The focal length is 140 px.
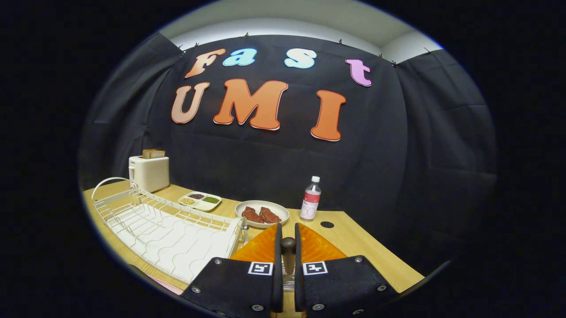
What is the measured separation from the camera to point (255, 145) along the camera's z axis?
632mm

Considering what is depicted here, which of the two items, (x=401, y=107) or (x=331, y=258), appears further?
(x=401, y=107)

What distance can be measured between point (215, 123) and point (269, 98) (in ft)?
0.980

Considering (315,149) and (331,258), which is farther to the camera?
(315,149)

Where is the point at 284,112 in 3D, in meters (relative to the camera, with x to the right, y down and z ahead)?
(-0.012, -0.272, 0.623)

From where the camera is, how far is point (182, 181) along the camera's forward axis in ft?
2.107

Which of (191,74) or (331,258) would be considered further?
(191,74)

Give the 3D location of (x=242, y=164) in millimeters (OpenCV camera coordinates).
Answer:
(-203, -4, 638)

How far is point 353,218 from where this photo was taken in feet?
2.189

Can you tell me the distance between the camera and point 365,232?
41.0 cm

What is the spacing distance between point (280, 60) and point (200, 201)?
2.958ft

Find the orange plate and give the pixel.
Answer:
[319,249]

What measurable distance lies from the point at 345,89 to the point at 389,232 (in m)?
0.962

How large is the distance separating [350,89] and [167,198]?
1.043 meters

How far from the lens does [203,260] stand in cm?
18.1

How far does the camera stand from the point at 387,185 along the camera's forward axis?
0.661m

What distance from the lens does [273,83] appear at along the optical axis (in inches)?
24.08

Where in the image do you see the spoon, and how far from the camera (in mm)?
[288, 249], 101 mm

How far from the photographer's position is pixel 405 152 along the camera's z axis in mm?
654
